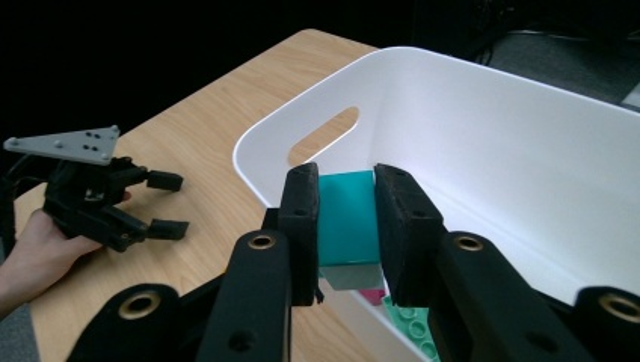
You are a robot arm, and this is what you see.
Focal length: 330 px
pixel [59, 325] depth (from camera) (centimeters): 33
range to pixel [219, 225] (centimeters): 38
pixel [636, 192] distance from lens (centimeters): 20
foreground pick, pixel [21, 323] vs pixel [126, 181]: pixel [126, 181]
pixel [613, 47] depth estimate (centimeters): 148
viewer distance to pixel [575, 263] (centimeters): 26
